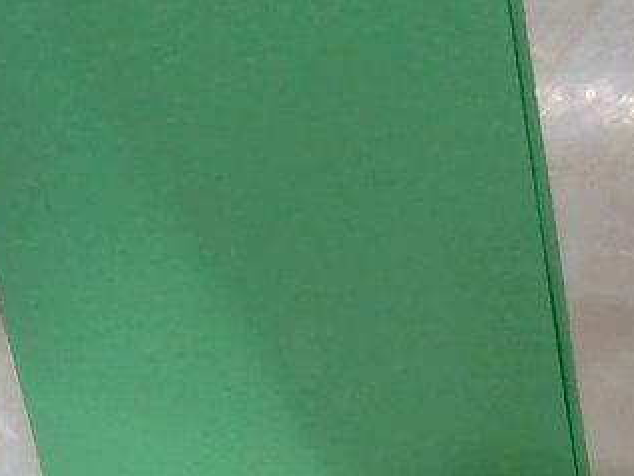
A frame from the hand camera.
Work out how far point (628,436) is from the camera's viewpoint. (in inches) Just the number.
2.8
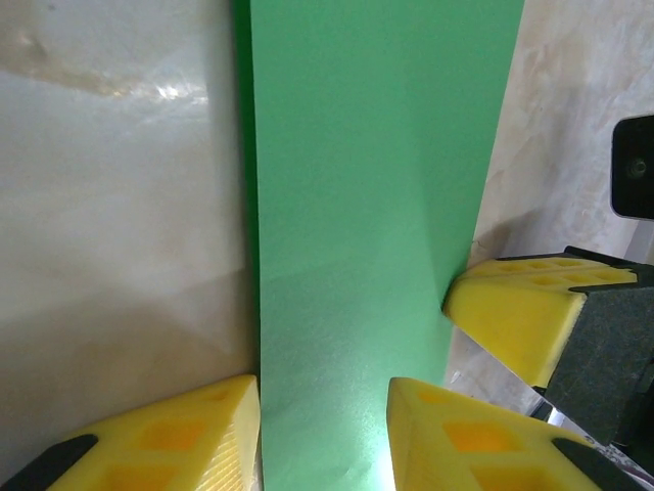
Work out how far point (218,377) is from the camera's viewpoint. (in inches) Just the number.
3.3
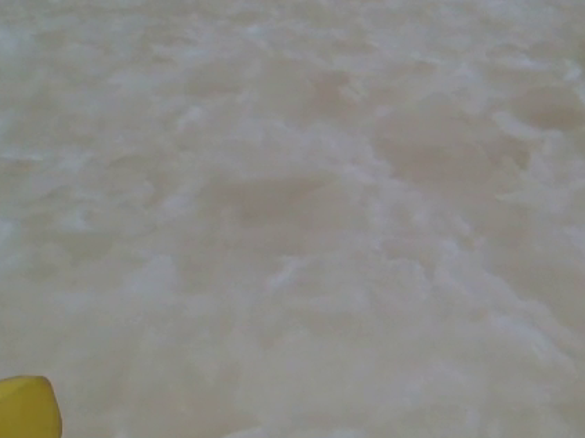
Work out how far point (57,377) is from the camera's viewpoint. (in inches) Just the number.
7.1
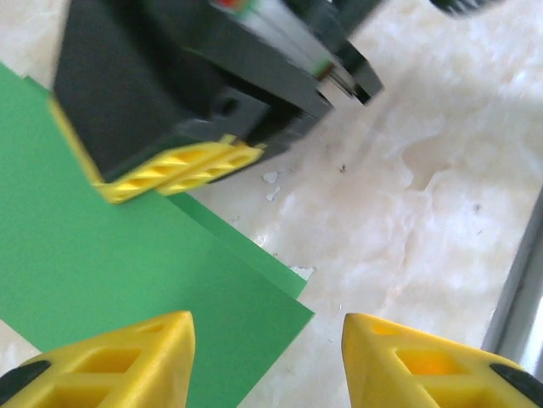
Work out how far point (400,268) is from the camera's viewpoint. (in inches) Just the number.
7.3
